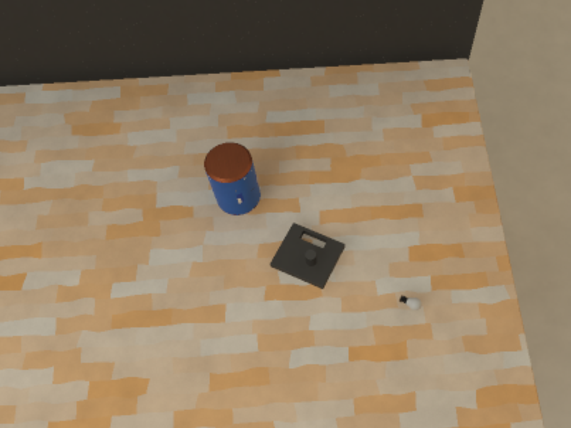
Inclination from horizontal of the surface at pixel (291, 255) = 0 deg
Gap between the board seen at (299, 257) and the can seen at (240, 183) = 7 cm
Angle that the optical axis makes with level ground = 60 deg
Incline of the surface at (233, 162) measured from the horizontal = 0 deg
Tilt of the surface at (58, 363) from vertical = 90 deg
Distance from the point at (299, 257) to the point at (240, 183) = 15 cm
